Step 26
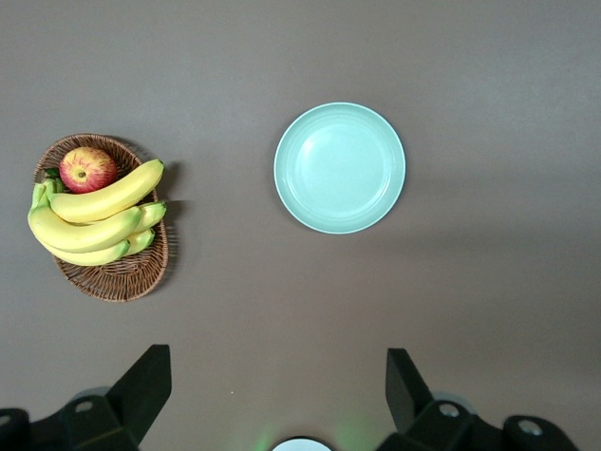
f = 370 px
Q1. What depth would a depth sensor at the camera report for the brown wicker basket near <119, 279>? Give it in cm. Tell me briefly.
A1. Looks like 63.6 centimetres.

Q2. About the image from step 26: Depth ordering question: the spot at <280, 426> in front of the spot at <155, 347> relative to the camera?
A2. No

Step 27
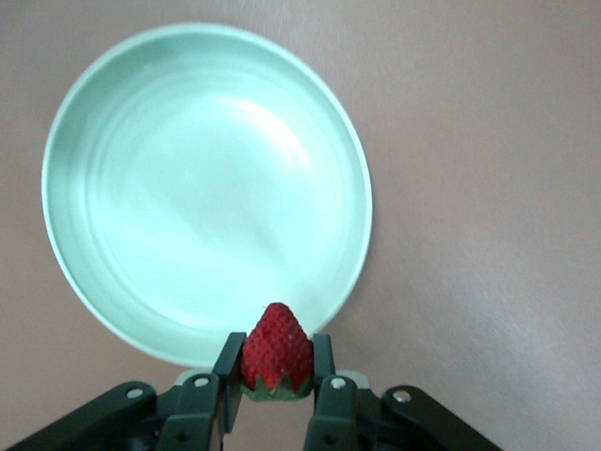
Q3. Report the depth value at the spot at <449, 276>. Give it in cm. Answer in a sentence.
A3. It's 22.9 centimetres away.

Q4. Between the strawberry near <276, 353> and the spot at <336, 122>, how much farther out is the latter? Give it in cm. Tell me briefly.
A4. Looks like 7.3 centimetres.

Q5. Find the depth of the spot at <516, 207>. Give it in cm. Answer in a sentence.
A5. It's about 21.8 centimetres away.

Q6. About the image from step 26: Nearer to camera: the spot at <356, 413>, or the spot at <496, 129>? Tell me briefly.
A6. The spot at <496, 129>, I think.

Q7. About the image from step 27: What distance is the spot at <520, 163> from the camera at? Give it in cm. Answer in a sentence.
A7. Its depth is about 21.4 centimetres.

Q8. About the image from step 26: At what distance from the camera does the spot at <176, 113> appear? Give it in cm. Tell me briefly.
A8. Somewhere near 57.9 centimetres.

